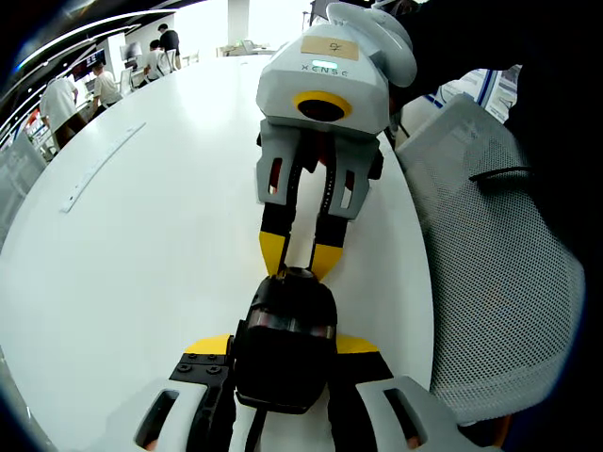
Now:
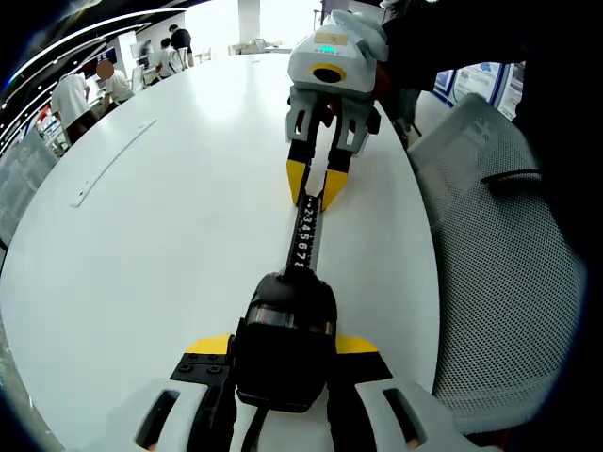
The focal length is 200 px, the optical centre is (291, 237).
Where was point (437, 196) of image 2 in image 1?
[426, 195]
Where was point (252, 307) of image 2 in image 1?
[253, 310]
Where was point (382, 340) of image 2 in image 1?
[379, 338]
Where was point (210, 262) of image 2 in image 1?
[204, 268]
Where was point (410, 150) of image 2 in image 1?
[398, 150]
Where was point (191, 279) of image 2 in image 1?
[185, 285]
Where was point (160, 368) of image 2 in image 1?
[159, 377]
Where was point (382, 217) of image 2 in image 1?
[372, 218]
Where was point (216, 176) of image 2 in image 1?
[206, 181]
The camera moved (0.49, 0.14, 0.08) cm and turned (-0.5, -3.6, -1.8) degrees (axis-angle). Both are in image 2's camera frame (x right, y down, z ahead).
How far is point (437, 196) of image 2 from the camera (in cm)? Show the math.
Match in image 1: (426, 195)
Lens distortion: too large to triangulate
Depth by eye ~ 24.4 cm
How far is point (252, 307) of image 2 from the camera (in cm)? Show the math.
Match in image 1: (253, 310)
Lens distortion: small
With the camera's turn undone = (253, 310) rotated by (0.5, 3.6, 1.8) degrees = (264, 306)
Parallax in x = 264 - 252 = 12 px
Pixels from centre = 264 - 291 = -27 px
Depth = (focal length * move right - pixels from centre * move ahead) / parallax = (200 * 0.49 - (-27) * 0.08) / 12 = (98 - (-2.16)) / 12 = 100.16 / 12 = 8.3 cm
